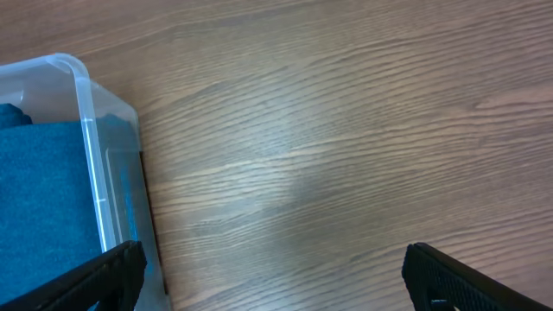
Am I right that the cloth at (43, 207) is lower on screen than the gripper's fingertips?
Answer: Nope.
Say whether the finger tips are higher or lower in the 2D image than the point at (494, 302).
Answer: Higher.
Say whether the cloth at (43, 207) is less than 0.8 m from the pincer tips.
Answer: Yep.
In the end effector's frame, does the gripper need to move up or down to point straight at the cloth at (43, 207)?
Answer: Down.
